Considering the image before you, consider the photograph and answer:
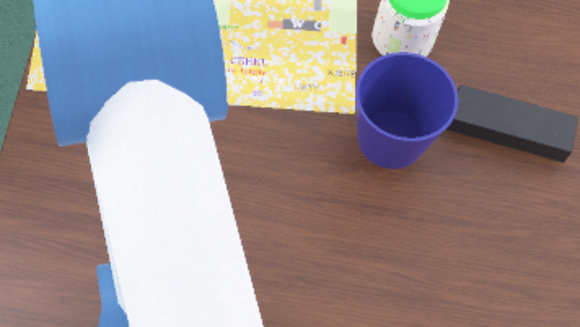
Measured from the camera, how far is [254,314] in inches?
20.28

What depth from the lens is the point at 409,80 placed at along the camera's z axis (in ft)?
3.46

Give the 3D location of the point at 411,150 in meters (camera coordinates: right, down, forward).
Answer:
(0.110, -0.012, 1.017)

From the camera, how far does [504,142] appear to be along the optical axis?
42.81 inches

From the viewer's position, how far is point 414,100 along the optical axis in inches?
42.23

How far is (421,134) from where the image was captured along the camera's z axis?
3.569 ft

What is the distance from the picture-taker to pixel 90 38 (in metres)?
0.51

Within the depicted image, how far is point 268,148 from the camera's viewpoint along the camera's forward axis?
1.07 meters

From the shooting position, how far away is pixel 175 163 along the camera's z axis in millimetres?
513

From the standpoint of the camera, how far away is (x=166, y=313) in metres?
0.50
